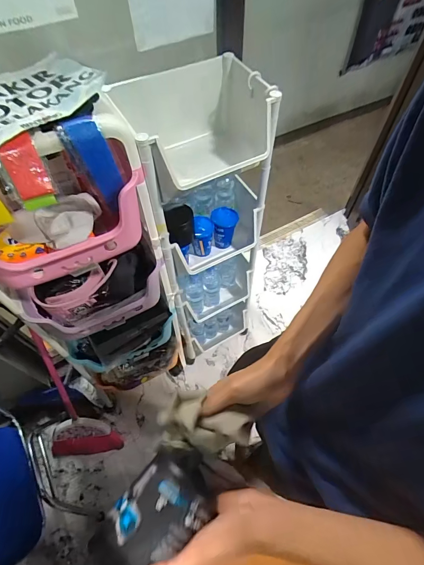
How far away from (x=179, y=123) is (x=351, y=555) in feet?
4.001

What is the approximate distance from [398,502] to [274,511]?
137mm

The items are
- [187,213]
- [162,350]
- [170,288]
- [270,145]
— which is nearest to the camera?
[270,145]

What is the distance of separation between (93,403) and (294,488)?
1.364m

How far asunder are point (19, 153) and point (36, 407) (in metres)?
1.482

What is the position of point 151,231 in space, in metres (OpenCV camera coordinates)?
(-0.154, -0.127, 0.835)

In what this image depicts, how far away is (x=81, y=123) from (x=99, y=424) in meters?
1.276

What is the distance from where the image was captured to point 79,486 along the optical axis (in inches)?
55.39

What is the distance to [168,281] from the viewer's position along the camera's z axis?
41.03 inches

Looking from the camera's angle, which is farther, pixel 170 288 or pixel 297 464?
pixel 170 288

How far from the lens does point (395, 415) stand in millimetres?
298

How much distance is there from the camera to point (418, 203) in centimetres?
27.9

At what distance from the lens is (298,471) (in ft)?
1.503

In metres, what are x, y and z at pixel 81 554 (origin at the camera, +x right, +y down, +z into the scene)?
(-0.538, 1.124, 1.264)

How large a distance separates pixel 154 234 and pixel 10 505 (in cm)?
97.2

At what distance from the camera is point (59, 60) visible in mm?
699

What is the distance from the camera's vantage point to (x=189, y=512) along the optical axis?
0.314 m

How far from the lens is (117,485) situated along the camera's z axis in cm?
141.2

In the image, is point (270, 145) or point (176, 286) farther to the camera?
point (176, 286)

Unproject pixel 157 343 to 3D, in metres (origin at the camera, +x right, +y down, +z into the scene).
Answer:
(-0.216, 0.248, 1.266)

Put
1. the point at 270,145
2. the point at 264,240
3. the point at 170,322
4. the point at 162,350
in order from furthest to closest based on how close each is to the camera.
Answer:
the point at 264,240 → the point at 162,350 → the point at 170,322 → the point at 270,145

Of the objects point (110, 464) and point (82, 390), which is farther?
point (82, 390)

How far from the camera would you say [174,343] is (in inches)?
55.99
